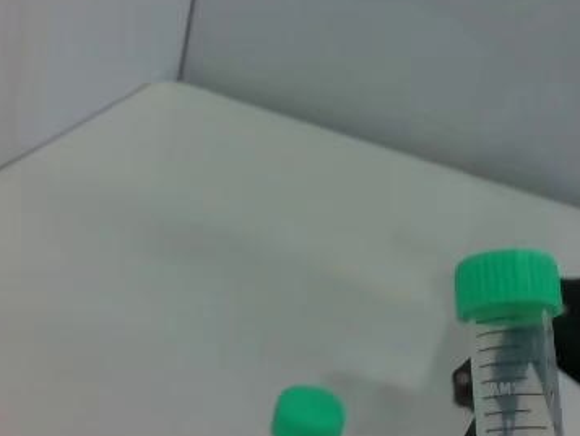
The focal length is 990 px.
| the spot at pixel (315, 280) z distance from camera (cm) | 59.2 |
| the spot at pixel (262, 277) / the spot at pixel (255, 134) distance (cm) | 22.0 |
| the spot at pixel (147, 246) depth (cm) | 58.1 |
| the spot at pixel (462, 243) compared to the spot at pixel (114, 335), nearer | spot at pixel (114, 335) |
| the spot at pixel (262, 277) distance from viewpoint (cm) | 58.0 |
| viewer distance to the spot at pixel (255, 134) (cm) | 77.6 |
